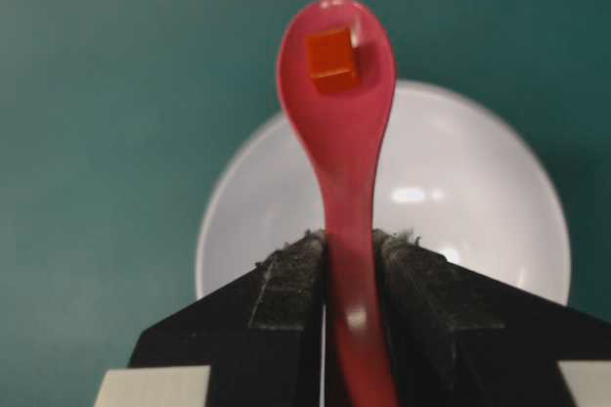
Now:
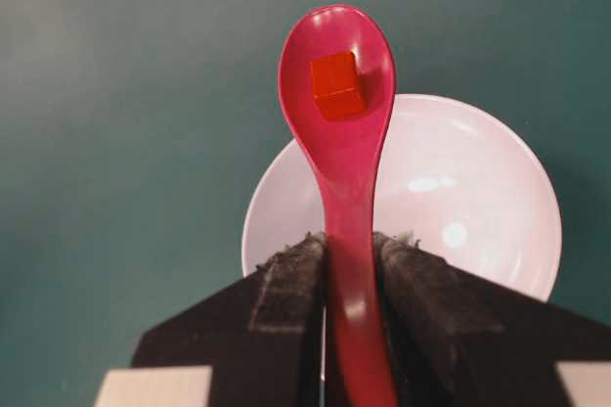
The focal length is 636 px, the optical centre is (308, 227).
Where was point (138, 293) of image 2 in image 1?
[83, 307]
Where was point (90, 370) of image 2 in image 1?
[32, 395]
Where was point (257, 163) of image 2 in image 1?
[215, 157]
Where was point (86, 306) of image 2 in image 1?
[25, 322]
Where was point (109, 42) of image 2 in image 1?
[43, 9]
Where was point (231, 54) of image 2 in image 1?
[183, 26]
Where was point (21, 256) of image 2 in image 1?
out of view
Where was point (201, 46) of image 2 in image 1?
[149, 16]
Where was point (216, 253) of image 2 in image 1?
[170, 262]
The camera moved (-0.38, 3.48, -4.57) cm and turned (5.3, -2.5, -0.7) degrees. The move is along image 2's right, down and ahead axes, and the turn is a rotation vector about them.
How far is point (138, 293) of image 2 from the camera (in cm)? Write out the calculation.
Same point in image 1: (83, 307)
Lens distortion: small
Corrected for the turn = (83, 307) rotated by (-5.3, 2.5, 0.7) degrees = (109, 363)
Shift in y = 363 - 293 = 70 px
Pixels from centre = 363 - 227 = 136 px
Depth = (focal length · move down - pixels from centre · move ahead) / shift = (636 · 3.48 - 136 · (-4.57)) / 70 = (2213.28 - (-621.52)) / 70 = 2834.8 / 70 = 40.5 cm
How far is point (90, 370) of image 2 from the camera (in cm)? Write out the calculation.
Same point in image 1: (32, 395)
Lens distortion: small
Corrected for the turn = (32, 395) rotated by (-5.3, 2.5, 0.7) degrees = (55, 453)
Shift in y = 453 - 370 = 83 px
Pixels from centre = 453 - 227 = 226 px
Depth = (focal length · move down - pixels from centre · move ahead) / shift = (636 · 3.48 - 226 · (-4.57)) / 83 = (2213.28 - (-1032.82)) / 83 = 3246.1 / 83 = 39.1 cm
